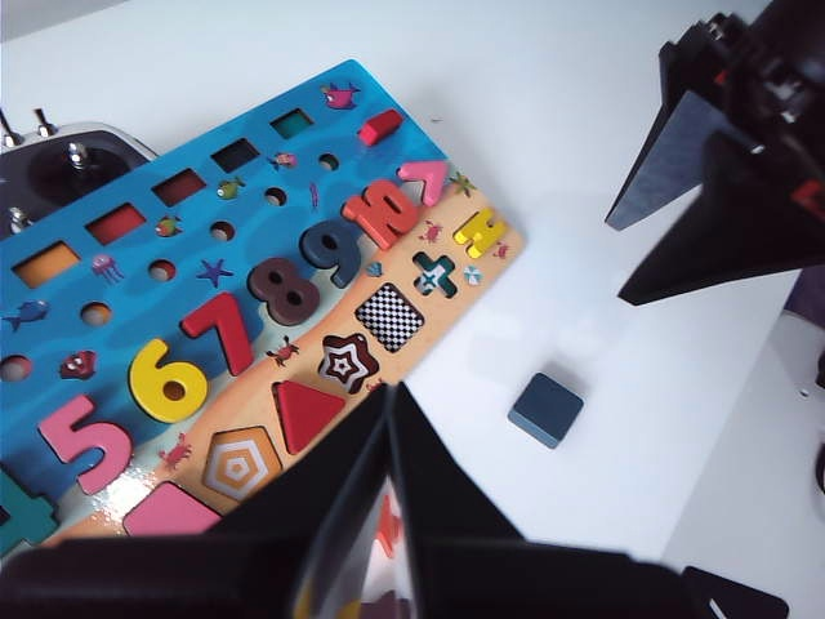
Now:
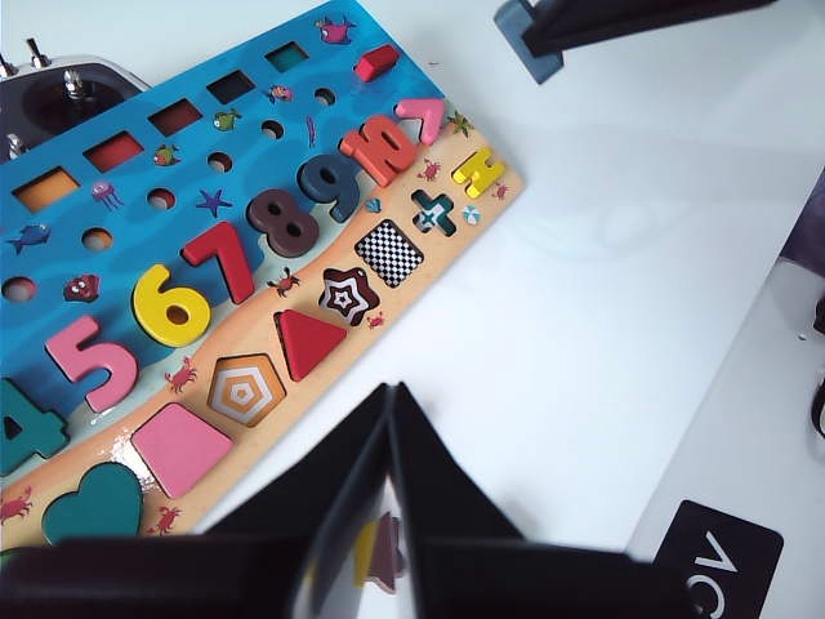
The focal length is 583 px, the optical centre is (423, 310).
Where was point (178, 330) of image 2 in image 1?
[174, 406]
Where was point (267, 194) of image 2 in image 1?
[268, 262]
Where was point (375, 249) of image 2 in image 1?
[376, 313]
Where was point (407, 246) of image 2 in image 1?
[408, 309]
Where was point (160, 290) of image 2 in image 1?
[157, 365]
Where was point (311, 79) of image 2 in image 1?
[315, 145]
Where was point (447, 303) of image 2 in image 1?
[449, 368]
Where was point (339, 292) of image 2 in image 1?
[339, 358]
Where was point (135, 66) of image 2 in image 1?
[141, 133]
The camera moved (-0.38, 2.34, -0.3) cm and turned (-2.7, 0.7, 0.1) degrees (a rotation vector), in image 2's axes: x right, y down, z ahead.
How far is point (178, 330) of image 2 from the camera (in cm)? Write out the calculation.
In image 1: (174, 406)
Lens distortion: small
Corrected for the turn = (174, 406) rotated by (2.7, -0.7, -0.1) degrees = (167, 379)
Disparity in y = 379 - 330 = 49 px
Pixels from centre = 379 - 310 = 69 px
Depth = (focal length * move down - pixels from centre * move ahead) / disparity = (583 * 2.34 - 69 * (-0.3)) / 49 = (1364.22 - (-20.7)) / 49 = 1384.92 / 49 = 28.3 cm
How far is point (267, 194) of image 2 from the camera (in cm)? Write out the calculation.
In image 1: (268, 262)
Lens distortion: small
Corrected for the turn = (268, 262) rotated by (2.7, -0.7, -0.1) degrees = (259, 234)
Disparity in y = 234 - 194 = 40 px
Pixels from centre = 234 - 310 = -76 px
Depth = (focal length * move down - pixels from centre * move ahead) / disparity = (583 * 2.34 - (-76) * (-0.3)) / 40 = (1364.22 - 22.8) / 40 = 1341.42 / 40 = 33.5 cm
